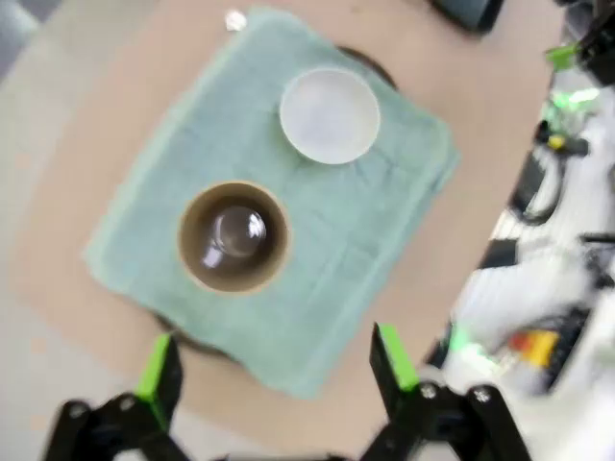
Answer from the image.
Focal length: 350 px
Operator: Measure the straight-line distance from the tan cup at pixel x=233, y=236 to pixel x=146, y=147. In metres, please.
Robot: 0.157 meters
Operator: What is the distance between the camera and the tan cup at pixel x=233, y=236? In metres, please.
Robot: 0.414 meters
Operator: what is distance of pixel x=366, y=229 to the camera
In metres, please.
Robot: 0.434 meters
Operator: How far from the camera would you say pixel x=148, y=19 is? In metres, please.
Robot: 0.382 meters
